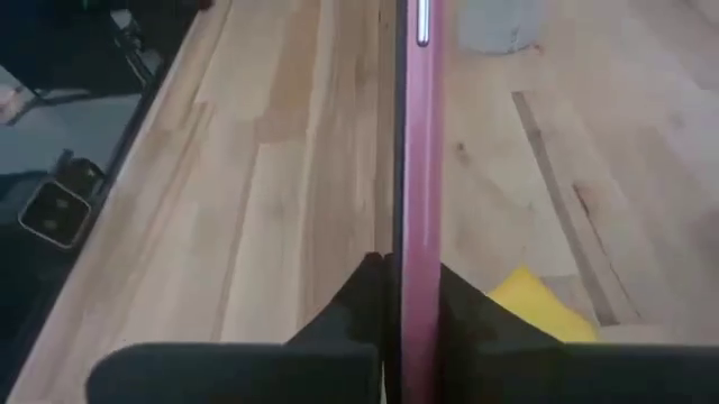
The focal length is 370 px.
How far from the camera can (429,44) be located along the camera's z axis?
68 mm

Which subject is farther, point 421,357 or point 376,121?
point 376,121

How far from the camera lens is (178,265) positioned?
0.266 metres

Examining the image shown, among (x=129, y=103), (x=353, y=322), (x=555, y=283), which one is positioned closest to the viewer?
(x=353, y=322)

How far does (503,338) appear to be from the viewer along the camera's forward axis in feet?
0.192

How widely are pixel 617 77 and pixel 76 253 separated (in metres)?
0.458

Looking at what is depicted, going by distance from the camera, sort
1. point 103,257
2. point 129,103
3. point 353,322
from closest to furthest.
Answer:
point 353,322
point 103,257
point 129,103

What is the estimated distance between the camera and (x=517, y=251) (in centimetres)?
22.3

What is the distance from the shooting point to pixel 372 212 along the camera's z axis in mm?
262

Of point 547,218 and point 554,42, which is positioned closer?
point 547,218

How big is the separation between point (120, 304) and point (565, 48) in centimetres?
42.1

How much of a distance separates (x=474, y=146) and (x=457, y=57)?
0.120 m

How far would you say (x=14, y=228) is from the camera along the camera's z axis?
9.86 inches

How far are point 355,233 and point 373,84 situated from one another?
0.551ft

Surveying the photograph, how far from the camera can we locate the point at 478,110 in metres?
0.303

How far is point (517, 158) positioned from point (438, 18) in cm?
22.1

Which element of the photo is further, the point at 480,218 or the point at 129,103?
the point at 129,103

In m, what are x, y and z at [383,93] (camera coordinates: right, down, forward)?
(0.021, -0.103, 0.340)

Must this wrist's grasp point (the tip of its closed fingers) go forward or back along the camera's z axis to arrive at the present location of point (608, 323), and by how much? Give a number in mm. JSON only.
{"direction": "forward", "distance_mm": 80}

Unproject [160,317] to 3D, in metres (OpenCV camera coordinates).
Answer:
(-0.135, 0.076, 0.241)

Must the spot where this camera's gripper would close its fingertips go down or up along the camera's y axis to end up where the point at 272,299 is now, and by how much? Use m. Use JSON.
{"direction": "down", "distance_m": 0.043}

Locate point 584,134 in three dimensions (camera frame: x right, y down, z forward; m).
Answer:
(0.166, -0.052, 0.268)

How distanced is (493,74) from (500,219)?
15.6 centimetres

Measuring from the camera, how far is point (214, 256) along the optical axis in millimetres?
265

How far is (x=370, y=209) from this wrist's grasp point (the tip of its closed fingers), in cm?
15.5

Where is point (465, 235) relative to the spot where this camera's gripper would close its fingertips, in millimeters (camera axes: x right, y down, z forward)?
(57, 2, 127)

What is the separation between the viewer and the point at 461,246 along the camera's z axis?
233mm
